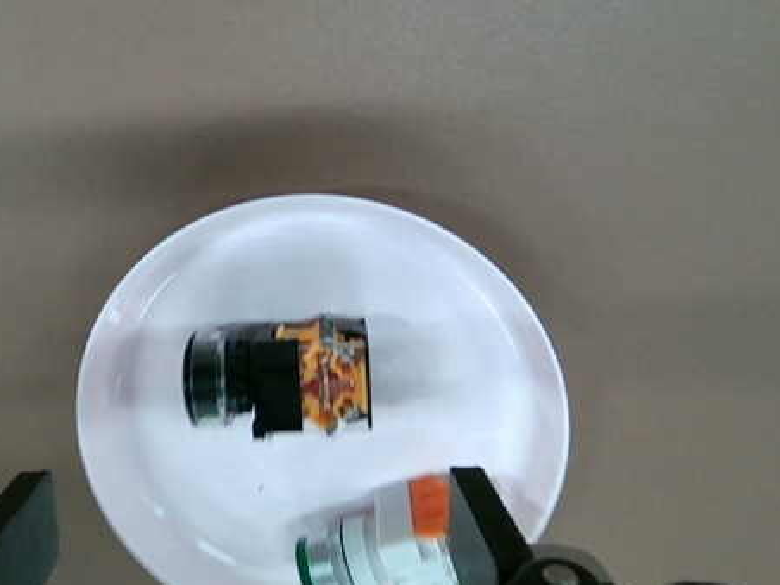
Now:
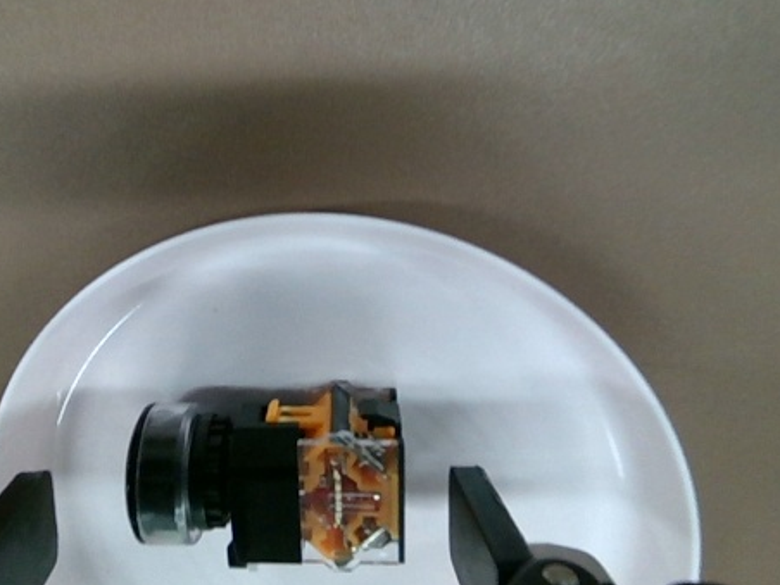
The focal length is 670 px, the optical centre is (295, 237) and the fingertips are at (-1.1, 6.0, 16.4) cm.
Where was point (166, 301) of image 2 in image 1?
[202, 261]
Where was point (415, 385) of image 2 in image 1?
[378, 315]
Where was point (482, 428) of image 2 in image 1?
[425, 343]
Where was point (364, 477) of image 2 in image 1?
[343, 370]
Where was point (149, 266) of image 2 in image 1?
[188, 238]
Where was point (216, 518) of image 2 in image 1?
[244, 404]
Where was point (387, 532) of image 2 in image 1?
[359, 408]
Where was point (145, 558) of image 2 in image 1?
[194, 440]
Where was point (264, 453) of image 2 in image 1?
[275, 357]
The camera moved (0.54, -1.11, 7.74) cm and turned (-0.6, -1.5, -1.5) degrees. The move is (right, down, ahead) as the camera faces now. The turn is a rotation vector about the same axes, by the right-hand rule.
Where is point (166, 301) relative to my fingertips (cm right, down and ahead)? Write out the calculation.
Same point in image 1: (202, 261)
Lens distortion: small
Without the rotation = (202, 261) rotated by (0.6, 1.5, 1.5) degrees = (219, 252)
Disparity in x = 219 - 166 = 53 px
Pixels from centre = 219 - 295 = -76 px
Depth = (focal length * move right - pixels from centre * move ahead) / disparity = (670 * 0.54 - (-76) * 7.74) / 53 = (361.8 - (-588.24)) / 53 = 950.04 / 53 = 17.9 cm
Right of the camera = (x - centre x) * depth / focal length = (166 - 295) * 17.9 / 670 = -3.4 cm
Down from the camera = (y - centre y) * depth / focal length = (301 - 237) * 17.9 / 670 = 1.7 cm
Offset = (right, down, depth) - fingertips = (-3.4, 1.7, 17.9) - (-1.1, 6.0, 16.4) = (-2.3, -4.3, 1.5) cm
Between the fingers? no
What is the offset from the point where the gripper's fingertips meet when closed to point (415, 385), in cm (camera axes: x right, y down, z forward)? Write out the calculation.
Same point in image 1: (378, 315)
Lens distortion: small
Without the rotation = (378, 315) rotated by (0.6, 1.5, 1.5) degrees = (394, 311)
Disparity in y = 311 - 385 = -74 px
Pixels from centre = 311 - 237 = 74 px
Depth = (focal length * move down - pixels from centre * move ahead) / disparity = (670 * (-1.11) - 74 * 7.74) / (-74) = (-743.7 - 572.76) / (-74) = -1316.46 / (-74) = 17.8 cm
Right of the camera = (x - centre x) * depth / focal length = (415 - 295) * 17.8 / 670 = 3.2 cm
Down from the camera = (y - centre y) * depth / focal length = (385 - 237) * 17.8 / 670 = 3.9 cm
Offset = (right, down, depth) - fingertips = (3.2, 3.9, 17.8) - (-1.1, 6.0, 16.4) = (4.3, -2.1, 1.4) cm
Between the fingers? no
